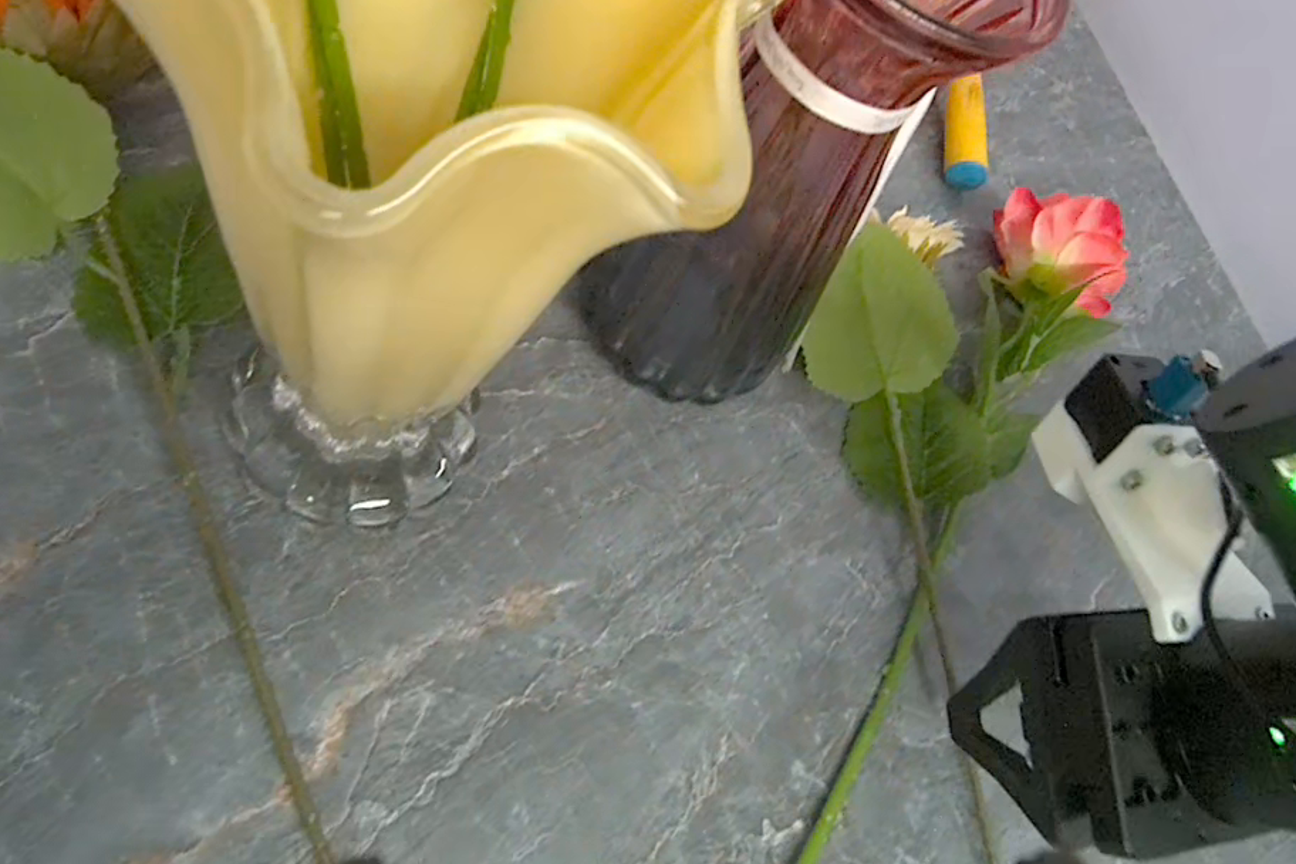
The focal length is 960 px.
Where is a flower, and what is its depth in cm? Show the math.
Location: (1063, 242)
Edges: (998, 245), (1126, 260)
Size in the image = √((1126 − 998)² + (260 − 245)²) = 129 px
Physical size ≈ 6.6 cm
Depth = focal length × physical size ÷ size in the image = 960 × 6.6 ÷ 129 = 49.1 cm
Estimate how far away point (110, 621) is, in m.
0.309
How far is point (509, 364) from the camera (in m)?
0.406
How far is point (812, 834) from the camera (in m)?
0.362
